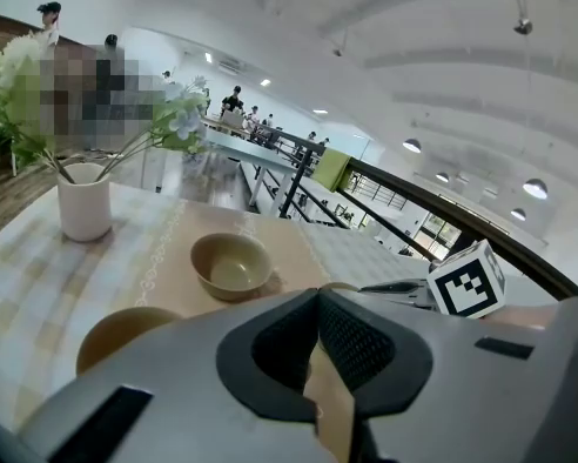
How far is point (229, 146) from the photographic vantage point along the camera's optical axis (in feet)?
3.92

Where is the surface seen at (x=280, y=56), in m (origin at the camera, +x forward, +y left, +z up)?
(2.597, 0.304, 3.499)

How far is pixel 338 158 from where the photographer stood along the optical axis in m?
1.07

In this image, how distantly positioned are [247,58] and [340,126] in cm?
300.9

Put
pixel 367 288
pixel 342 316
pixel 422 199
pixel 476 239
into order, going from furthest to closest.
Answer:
pixel 422 199 → pixel 476 239 → pixel 367 288 → pixel 342 316

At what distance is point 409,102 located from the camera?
3.22 m

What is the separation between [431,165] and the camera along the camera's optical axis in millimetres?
4404

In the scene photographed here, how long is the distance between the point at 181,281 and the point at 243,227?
0.20 meters

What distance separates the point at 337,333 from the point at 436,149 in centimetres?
672.6

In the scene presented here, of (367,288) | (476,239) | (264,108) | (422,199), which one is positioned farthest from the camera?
(264,108)

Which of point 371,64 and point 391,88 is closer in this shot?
point 371,64

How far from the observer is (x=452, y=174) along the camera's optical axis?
4208 mm

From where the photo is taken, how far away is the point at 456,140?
11.404 feet

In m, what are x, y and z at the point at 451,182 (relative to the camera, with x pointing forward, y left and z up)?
(4.314, -5.405, 1.474)

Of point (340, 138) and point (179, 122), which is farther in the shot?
point (340, 138)

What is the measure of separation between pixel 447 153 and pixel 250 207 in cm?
620.9

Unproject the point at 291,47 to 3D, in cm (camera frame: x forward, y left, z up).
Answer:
(247.8, 7.4, 369.5)

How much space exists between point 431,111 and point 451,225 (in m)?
4.99

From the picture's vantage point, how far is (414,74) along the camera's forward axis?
2.29 m

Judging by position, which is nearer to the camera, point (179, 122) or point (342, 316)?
point (342, 316)

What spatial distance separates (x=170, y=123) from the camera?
201 millimetres

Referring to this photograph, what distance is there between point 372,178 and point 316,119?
4591 millimetres

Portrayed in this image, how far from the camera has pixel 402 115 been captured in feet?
12.30
